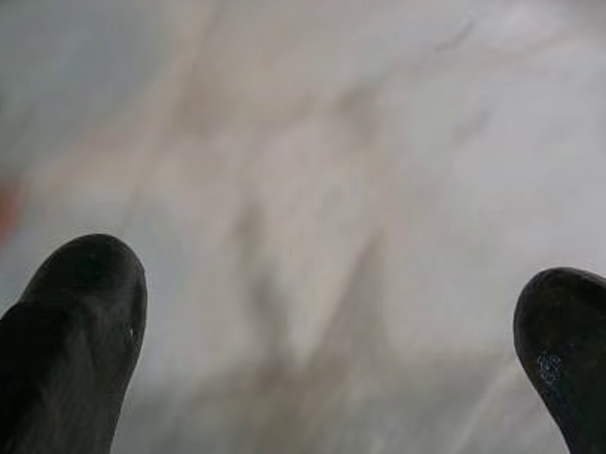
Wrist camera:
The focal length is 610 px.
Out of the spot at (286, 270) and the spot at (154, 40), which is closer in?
The spot at (286, 270)
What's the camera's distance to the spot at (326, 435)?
Around 70.3 centimeters
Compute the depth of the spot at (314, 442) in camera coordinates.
Around 70.9 centimeters
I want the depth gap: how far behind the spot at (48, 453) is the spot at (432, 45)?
Around 59.8 centimeters
